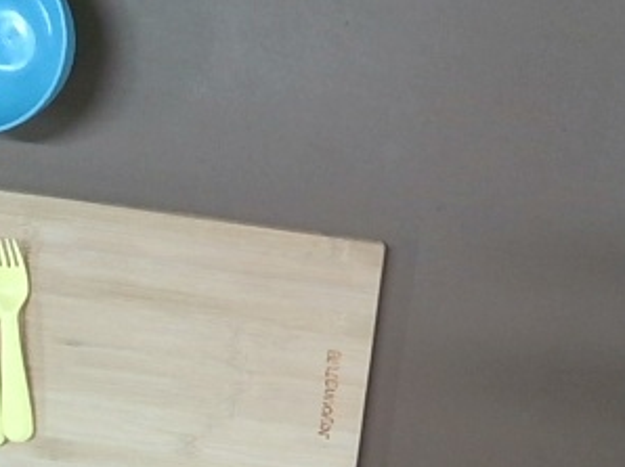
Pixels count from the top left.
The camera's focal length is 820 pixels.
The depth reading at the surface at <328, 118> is 59.4 cm.
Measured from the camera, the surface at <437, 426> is 61.3 cm away.
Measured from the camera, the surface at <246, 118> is 60.3 cm away.
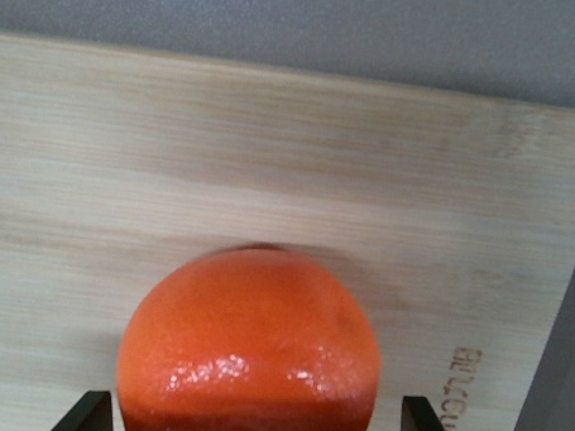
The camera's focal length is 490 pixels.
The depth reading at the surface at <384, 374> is 17.8 cm.
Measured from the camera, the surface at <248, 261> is 13.8 cm away.
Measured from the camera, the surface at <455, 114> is 14.8 cm away.
